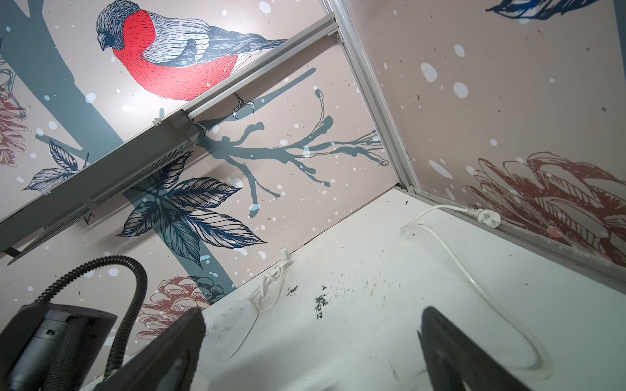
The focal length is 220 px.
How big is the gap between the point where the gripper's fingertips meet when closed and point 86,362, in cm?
24.9

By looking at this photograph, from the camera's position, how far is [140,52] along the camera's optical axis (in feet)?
1.63

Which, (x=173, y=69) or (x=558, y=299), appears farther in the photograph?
(x=173, y=69)

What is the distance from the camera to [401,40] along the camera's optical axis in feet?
1.20

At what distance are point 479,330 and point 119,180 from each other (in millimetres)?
575

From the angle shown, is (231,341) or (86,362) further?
(231,341)

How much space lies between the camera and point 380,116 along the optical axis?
567 mm

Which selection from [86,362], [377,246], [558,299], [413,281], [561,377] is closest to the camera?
[561,377]

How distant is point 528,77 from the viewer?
0.23 metres

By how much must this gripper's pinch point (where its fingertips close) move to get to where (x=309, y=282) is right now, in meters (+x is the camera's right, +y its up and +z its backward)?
(-0.004, -0.125, -0.357)

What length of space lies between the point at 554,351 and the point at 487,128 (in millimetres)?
245

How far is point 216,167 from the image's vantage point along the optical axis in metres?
0.57

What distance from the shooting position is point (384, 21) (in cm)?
38.1

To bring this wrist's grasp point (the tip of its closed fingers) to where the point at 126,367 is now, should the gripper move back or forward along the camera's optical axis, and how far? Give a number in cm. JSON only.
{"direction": "back", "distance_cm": 3.1}

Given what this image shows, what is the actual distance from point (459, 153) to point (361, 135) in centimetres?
26.0

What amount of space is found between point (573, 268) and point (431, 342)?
0.933ft

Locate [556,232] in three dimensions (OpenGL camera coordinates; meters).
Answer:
(0.340, -0.053, -0.306)

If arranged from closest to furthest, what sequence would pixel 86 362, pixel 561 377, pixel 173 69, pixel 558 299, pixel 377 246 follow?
pixel 561 377 < pixel 86 362 < pixel 558 299 < pixel 377 246 < pixel 173 69

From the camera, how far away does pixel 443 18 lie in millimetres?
273

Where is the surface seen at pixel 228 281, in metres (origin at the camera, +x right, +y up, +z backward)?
(-0.243, -0.242, -0.637)

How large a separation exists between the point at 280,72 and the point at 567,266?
58.3 centimetres

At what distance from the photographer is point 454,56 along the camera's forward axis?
0.29 m

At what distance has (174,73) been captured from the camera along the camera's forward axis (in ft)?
1.69

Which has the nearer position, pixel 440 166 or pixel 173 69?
pixel 440 166

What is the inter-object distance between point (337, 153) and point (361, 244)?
0.25m

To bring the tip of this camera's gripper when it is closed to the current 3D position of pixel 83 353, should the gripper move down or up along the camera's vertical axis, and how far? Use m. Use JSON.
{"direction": "down", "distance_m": 0.085}

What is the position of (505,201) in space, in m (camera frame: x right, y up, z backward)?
(0.313, -0.015, -0.355)
